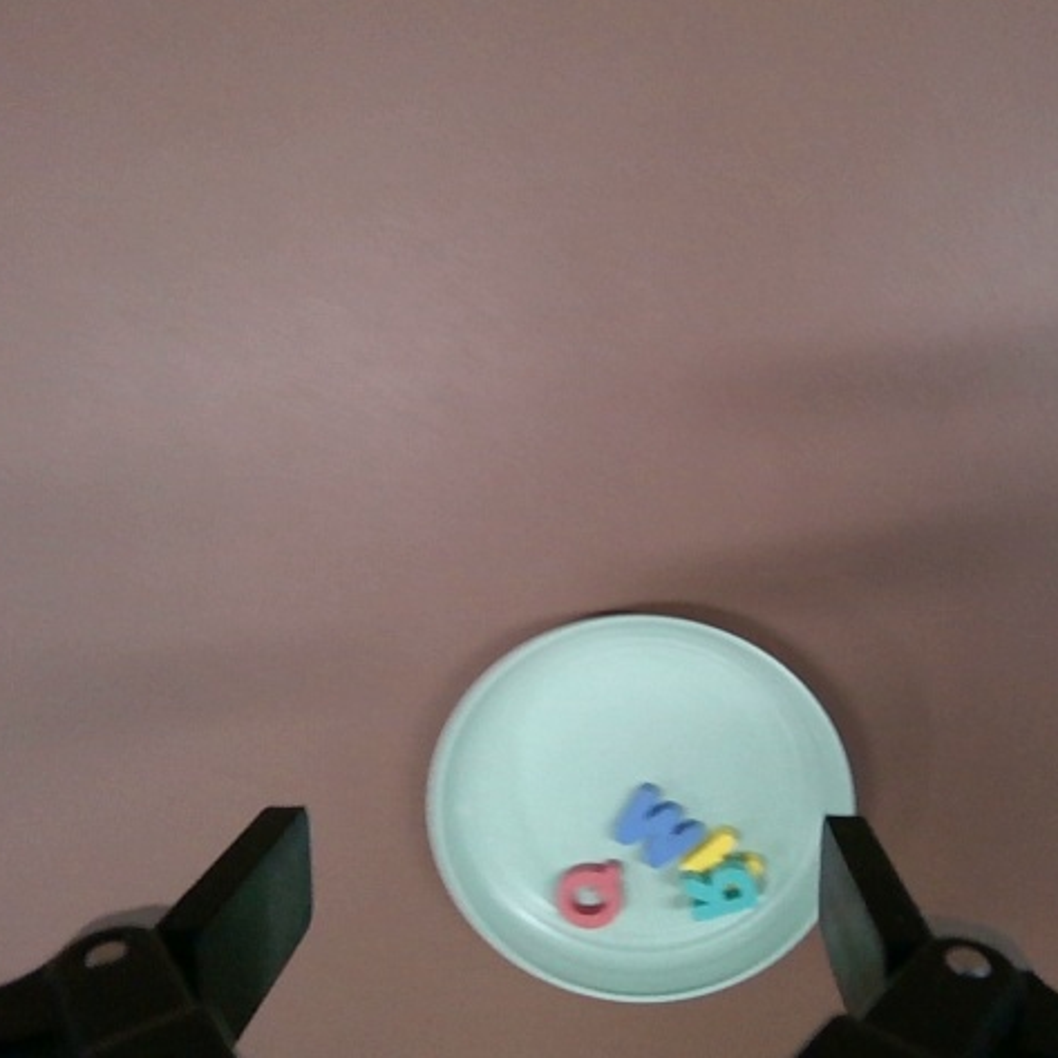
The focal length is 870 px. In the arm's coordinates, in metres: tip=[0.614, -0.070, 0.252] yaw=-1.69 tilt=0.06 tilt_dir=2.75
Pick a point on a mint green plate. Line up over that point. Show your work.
Mint green plate: pixel (607, 705)
Where the gripper would land: (610, 581)
Error right in the picture ≈ -0.003 m
Error up in the picture ≈ -0.061 m
Picture right, in the arm's axes = (cos(yaw), sin(yaw)) = (cos(-1.69), sin(-1.69)) = (-0.119, -0.993)
Picture up, in the arm's axes = (-sin(yaw), cos(yaw)) = (0.993, -0.119)
Move = error right × picture right + error up × picture up = -0.003 × (-0.119, -0.993) + (-0.061) × (0.993, -0.119) = (-0.060, 0.010) m
Target = tip + move = (0.614, -0.070) + (-0.060, 0.010) = (0.554, -0.060) m
Distance to move = √((-0.060)² + 0.010²) = 0.061 m
Already lined up (within 0.02 m)? 0.061 ≥ 0.02, so no
